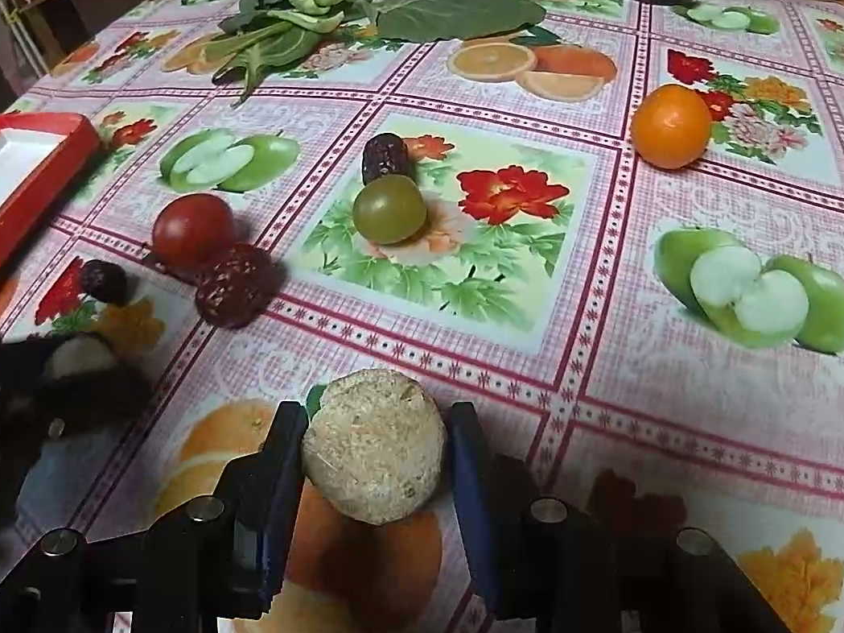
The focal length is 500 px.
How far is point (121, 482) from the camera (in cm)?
14.1
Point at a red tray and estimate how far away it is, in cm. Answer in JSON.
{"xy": [18, 163], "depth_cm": 31.0}
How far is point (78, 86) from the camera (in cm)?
38.0
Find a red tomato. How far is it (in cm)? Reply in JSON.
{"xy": [193, 229], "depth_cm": 16.9}
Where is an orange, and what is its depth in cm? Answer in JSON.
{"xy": [671, 123], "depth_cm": 15.3}
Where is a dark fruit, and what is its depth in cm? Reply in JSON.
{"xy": [237, 283], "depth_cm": 16.0}
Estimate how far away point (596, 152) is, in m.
0.185
